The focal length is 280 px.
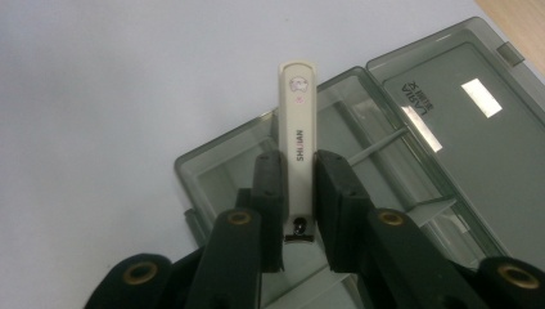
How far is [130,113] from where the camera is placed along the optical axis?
20.3 centimetres

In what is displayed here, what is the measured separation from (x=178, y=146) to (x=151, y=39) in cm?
9.4

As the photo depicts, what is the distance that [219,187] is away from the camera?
0.191m

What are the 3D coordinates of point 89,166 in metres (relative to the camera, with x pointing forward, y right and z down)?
(0.191, -0.126, 0.009)

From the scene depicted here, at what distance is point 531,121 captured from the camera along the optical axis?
0.696 ft

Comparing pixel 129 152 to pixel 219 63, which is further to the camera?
pixel 219 63

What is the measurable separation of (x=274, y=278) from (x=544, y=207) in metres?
0.196

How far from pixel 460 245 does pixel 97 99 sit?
0.278 metres

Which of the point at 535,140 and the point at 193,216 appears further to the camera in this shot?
the point at 535,140

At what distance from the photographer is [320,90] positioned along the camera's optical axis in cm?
18.3

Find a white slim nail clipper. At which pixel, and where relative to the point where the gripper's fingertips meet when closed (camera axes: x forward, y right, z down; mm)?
[296, 138], offset (-23, -1, -12)

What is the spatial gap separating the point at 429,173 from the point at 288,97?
0.120 m

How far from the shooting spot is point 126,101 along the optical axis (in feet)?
0.676

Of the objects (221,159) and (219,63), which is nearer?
(221,159)

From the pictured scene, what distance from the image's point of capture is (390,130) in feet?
0.684

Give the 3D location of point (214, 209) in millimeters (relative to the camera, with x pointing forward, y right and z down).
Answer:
(187, -39, 37)

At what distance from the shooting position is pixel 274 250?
74 mm

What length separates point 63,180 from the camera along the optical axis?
0.188 meters
